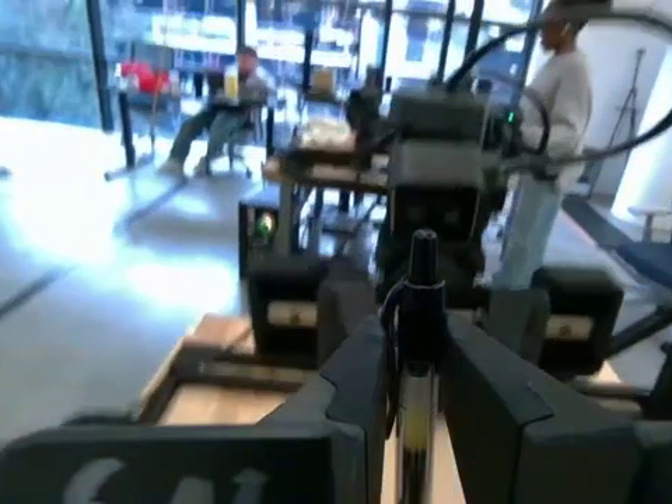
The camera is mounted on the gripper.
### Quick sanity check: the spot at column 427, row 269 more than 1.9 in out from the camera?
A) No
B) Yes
B

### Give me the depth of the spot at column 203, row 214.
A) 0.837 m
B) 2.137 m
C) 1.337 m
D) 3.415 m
D

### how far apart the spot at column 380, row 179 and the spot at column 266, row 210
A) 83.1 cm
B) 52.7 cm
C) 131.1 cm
A

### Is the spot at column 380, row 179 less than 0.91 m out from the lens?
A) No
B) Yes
A

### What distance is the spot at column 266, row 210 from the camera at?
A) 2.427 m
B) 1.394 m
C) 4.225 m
A

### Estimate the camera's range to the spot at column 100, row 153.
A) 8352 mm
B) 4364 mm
B

